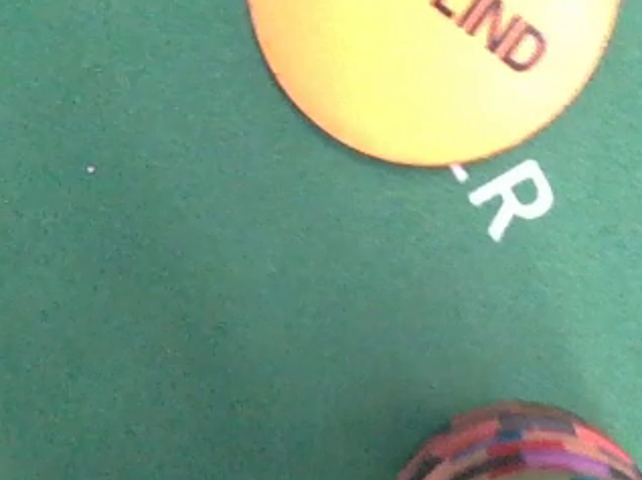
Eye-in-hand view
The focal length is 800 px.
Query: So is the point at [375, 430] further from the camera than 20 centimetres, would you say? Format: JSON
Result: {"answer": false}
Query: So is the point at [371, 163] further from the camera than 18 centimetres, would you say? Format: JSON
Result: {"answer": false}
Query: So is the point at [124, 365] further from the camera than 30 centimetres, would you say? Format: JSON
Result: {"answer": false}
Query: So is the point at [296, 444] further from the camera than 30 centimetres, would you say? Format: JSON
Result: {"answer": false}
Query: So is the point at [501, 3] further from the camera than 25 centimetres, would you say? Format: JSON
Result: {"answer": false}
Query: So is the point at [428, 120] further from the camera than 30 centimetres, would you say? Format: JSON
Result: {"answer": false}
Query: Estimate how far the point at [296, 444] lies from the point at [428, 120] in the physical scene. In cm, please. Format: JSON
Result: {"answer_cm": 5}
